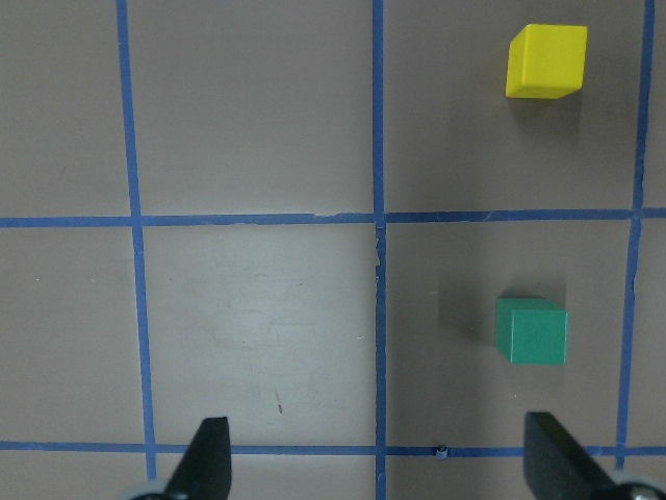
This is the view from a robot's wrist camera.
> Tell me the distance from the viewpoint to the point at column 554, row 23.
43.3 cm from the camera.
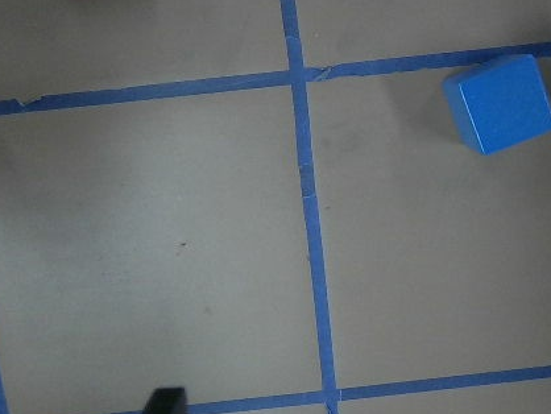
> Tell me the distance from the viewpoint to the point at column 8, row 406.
48.0 cm from the camera.
